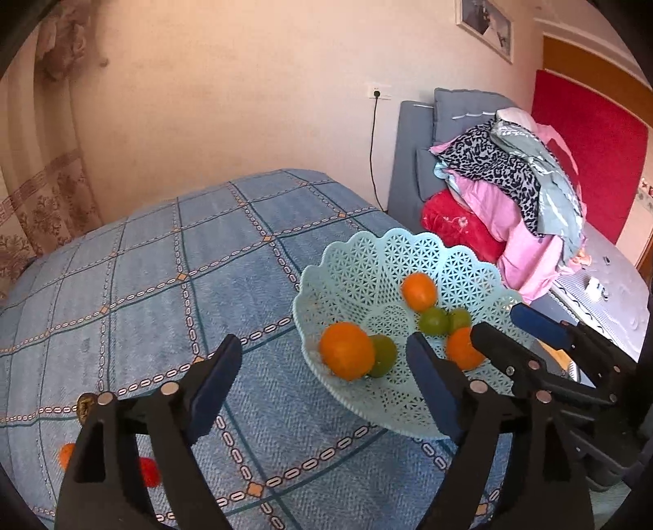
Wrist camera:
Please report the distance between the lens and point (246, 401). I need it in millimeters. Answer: approximately 183mm
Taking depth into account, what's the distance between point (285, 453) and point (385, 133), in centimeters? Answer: approximately 158.1cm
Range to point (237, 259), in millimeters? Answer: approximately 310mm
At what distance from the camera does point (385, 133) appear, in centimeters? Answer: approximately 133.3cm
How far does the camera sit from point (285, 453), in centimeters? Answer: approximately 15.2cm
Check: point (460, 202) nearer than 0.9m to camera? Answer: nope
